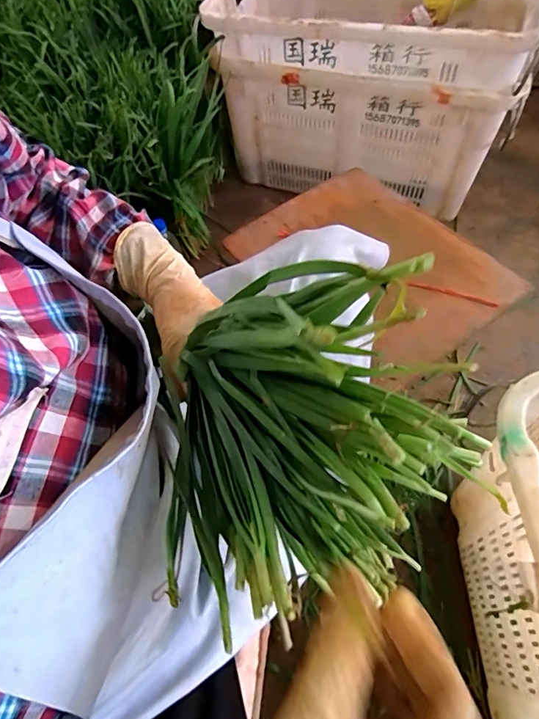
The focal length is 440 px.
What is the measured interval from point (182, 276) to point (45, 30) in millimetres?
686

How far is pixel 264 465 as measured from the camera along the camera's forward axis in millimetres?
272

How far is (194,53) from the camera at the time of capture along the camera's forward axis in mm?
837

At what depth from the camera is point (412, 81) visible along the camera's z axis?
2.667 feet

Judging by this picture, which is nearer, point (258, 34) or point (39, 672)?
point (39, 672)

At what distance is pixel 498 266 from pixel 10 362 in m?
0.733

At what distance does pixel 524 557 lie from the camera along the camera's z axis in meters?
0.486

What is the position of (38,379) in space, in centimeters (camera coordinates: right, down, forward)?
(-10.3, 0.8, 19.7)

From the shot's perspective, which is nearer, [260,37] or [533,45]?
[533,45]

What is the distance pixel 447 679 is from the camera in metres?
0.191

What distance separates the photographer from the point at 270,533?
0.817 feet

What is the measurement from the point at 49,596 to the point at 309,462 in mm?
143

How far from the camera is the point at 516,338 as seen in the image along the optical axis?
0.890 metres

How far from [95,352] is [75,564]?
117 mm

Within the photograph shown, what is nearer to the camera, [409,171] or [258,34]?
[258,34]

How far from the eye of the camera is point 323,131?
985 mm

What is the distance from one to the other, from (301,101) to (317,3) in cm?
37.4

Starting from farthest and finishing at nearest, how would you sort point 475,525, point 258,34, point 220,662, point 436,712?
point 258,34
point 475,525
point 220,662
point 436,712

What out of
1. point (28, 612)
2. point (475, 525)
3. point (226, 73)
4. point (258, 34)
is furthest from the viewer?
point (226, 73)

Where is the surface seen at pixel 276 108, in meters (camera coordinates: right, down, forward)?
(0.014, -0.560, 0.949)

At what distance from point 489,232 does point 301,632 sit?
3.106ft

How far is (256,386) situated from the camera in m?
0.279

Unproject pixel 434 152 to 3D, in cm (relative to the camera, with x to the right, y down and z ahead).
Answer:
(36.0, -45.6, 94.0)
